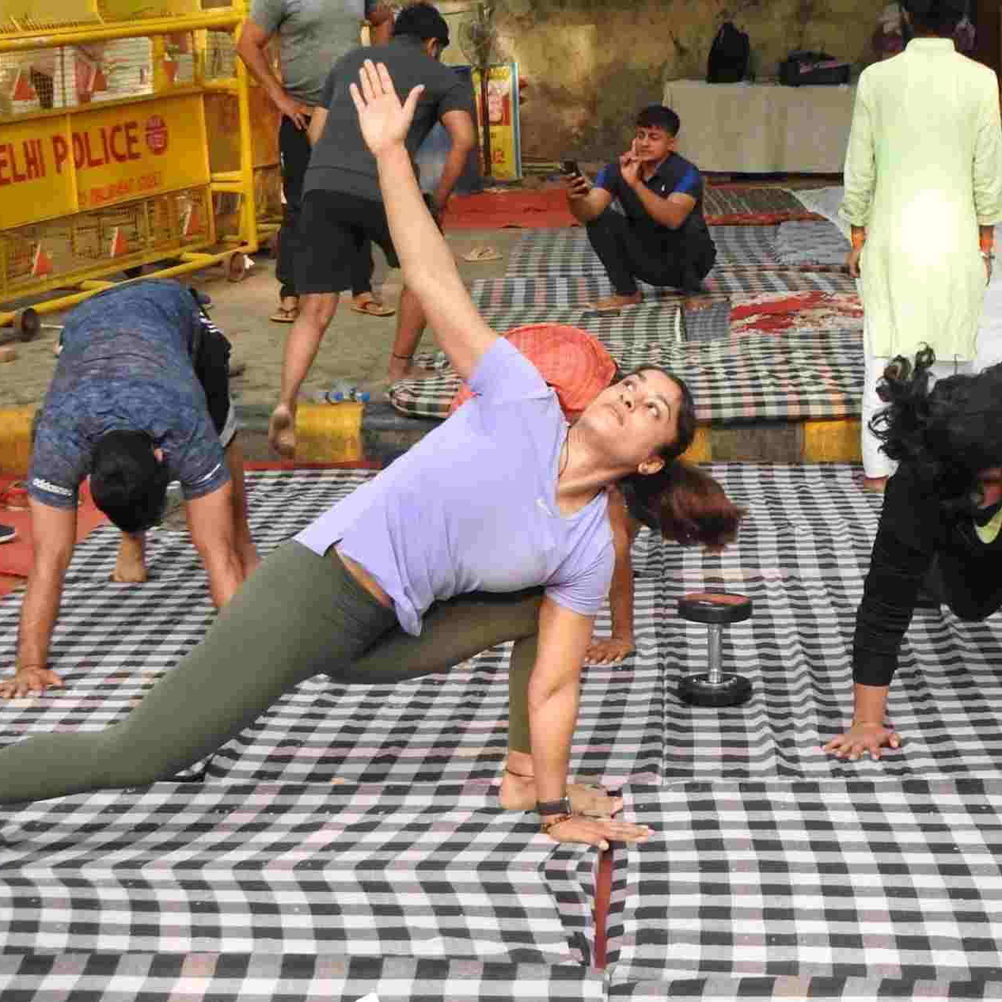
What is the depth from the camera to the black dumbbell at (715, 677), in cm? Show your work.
Edges: (715, 592), (713, 707)
Actual size parallel to the image plane ≈ 26.5 cm
Size in the image = √((715 − 713)² + (707 − 592)²) = 115 px
Focal length ≈ 1670 px
Distance from the camera = focal length × actual size / size in the image = 1670 × 26.5 / 115 = 384.8 cm
